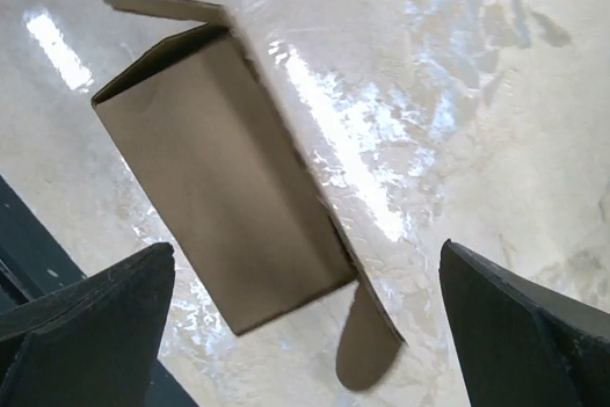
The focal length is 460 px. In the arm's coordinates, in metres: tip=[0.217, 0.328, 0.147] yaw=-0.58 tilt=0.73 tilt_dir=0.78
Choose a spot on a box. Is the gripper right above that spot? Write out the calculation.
Box: pixel (190, 117)
Spot straight below the gripper: (291, 227)
Error right in the image ≈ -0.037 m
Error up in the image ≈ 0.042 m
Image right, in the arm's axes = (cos(yaw), sin(yaw)) = (cos(-0.58), sin(-0.58)) = (0.836, -0.548)
Image up, in the arm's axes = (-sin(yaw), cos(yaw)) = (0.548, 0.836)
Move = error right * image right + error up * image up = -0.037 * (0.836, -0.548) + 0.042 * (0.548, 0.836) = (-0.008, 0.055) m
New position = tip + move = (0.217, 0.328) + (-0.008, 0.055) = (0.209, 0.383) m
Length of the move = sqrt((-0.008)^2 + 0.055^2) = 0.056 m
Lined up (within 0.02 m)? 0.056 >= 0.02, so no
